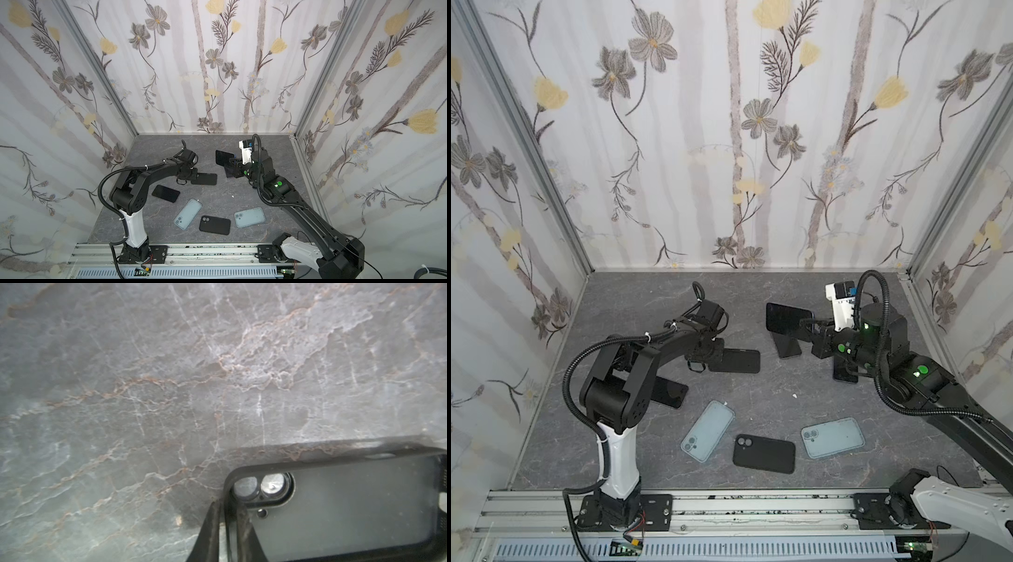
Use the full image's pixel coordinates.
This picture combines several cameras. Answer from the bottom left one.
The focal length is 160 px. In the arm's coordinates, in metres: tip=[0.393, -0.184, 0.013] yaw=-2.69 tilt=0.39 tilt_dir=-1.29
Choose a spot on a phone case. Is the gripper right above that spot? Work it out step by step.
Phone case: pixel (350, 507)
Spot straight below the gripper: (226, 506)
Gap right in the picture ≈ 0.084 m
Gap up in the picture ≈ -0.005 m
Picture right, in the arm's axes = (cos(yaw), sin(yaw)) = (cos(-2.69), sin(-2.69)) = (-0.900, -0.436)
Picture up, in the arm's axes = (-sin(yaw), cos(yaw)) = (0.436, -0.900)
Move = gap right · picture right + gap up · picture up = 0.084 · (-0.900, -0.436) + (-0.005) · (0.436, -0.900) = (-0.078, -0.032) m
New position = tip + move = (0.393, -0.184) + (-0.078, -0.032) = (0.315, -0.216) m
Distance to move = √((-0.078)² + (-0.032)²) = 0.084 m
Lined up (within 0.02 m)? 0.084 ≥ 0.02, so no
